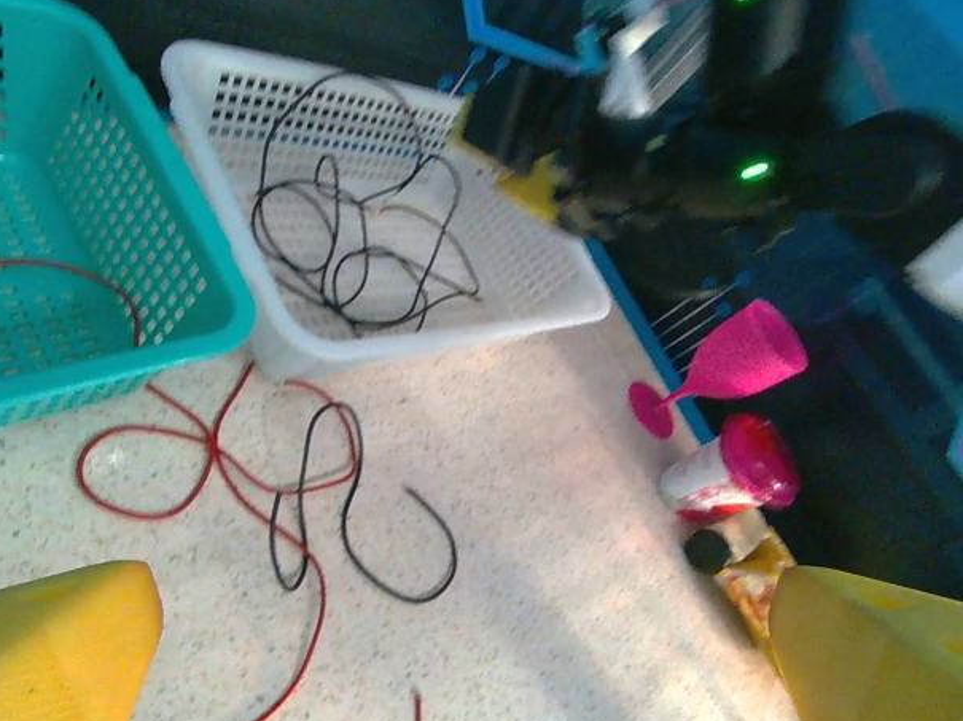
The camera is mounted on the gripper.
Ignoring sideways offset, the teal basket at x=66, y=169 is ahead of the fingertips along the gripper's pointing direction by 35.2 cm.
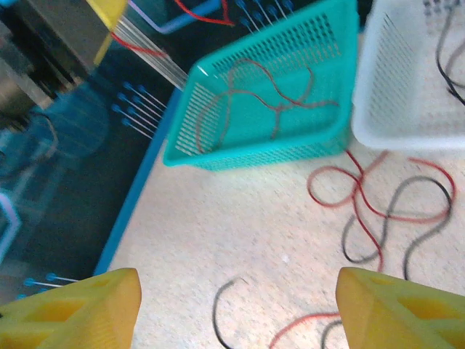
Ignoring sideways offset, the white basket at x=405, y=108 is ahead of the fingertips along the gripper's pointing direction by 31.3 cm.
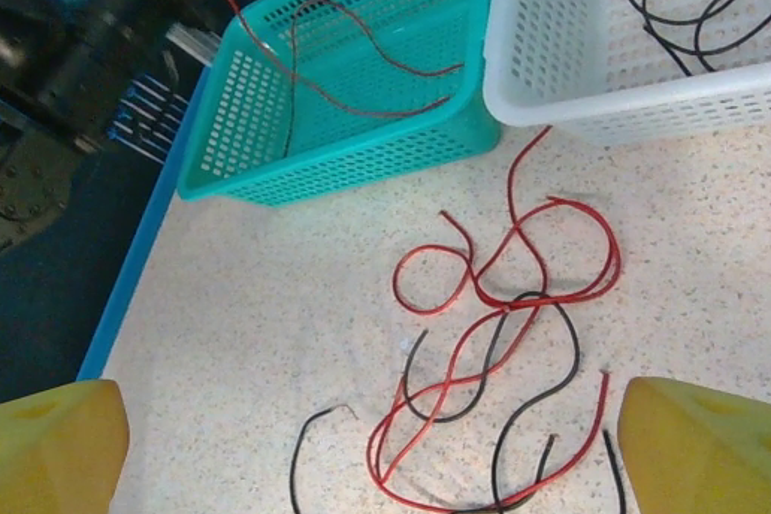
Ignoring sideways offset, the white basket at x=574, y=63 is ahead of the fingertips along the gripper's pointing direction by 38.1 cm.
